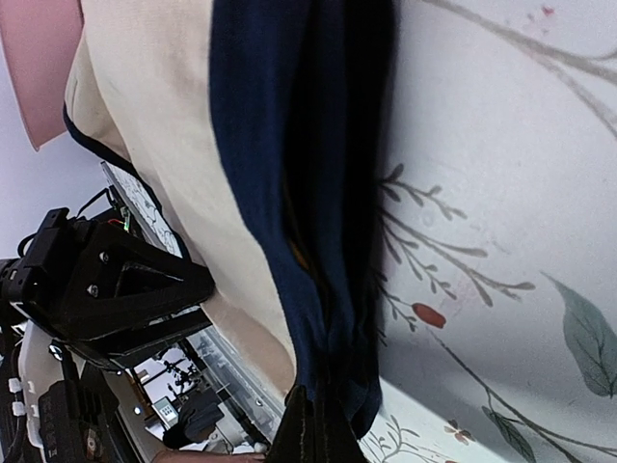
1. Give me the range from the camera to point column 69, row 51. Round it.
approx. 22 cm
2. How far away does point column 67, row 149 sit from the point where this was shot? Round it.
approx. 56 cm
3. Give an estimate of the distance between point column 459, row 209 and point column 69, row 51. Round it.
approx. 35 cm
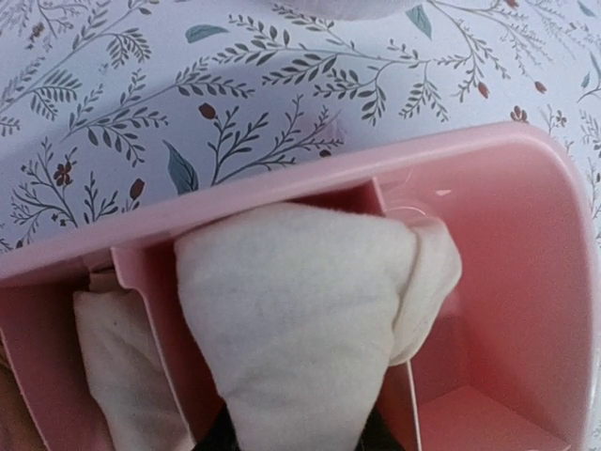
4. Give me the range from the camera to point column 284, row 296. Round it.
approx. 6 cm
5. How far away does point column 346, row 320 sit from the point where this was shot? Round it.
approx. 6 cm
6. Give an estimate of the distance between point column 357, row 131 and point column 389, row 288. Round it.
approx. 10 cm
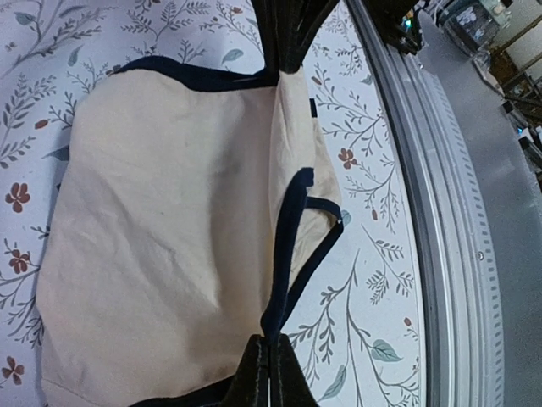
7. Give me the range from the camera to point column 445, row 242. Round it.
approx. 24 cm
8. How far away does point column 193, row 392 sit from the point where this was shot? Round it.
approx. 11 cm
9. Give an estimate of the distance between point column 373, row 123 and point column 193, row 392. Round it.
approx. 25 cm
